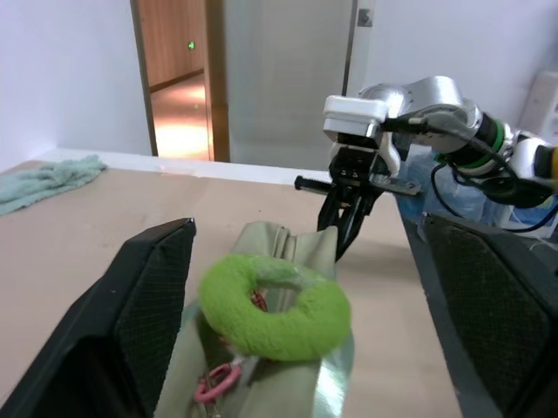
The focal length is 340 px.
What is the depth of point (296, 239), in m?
0.256
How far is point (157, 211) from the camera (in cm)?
54.2
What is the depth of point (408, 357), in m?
0.330
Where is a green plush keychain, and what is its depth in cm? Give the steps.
Pixel: (302, 333)
Endpoints: (198, 295), (350, 321)
Size in pixels = √((350 − 198)² + (321 − 295)²) = 154 px
Real size ≈ 8.3 cm
Depth = focal length × real size ÷ size in pixels = 340 × 8.3 ÷ 154 = 18.3 cm
